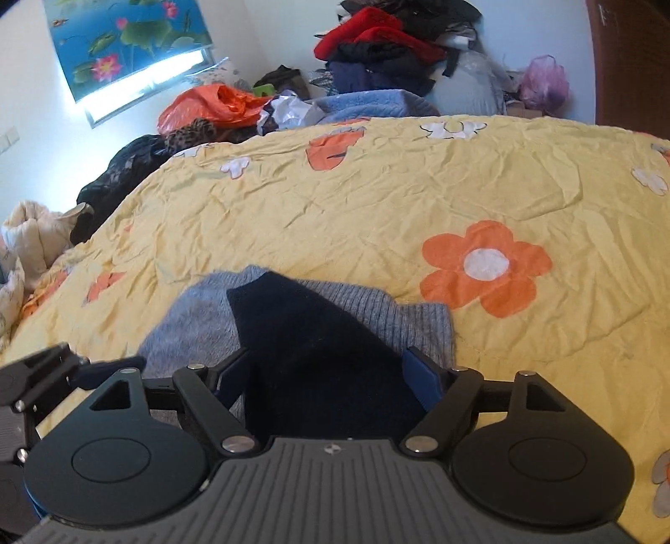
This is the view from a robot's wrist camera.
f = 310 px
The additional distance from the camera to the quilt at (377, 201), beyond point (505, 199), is 52 millimetres.
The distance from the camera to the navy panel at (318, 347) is 148 millimetres.
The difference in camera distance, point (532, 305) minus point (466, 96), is -1102 millimetres.
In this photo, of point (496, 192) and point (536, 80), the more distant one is point (536, 80).
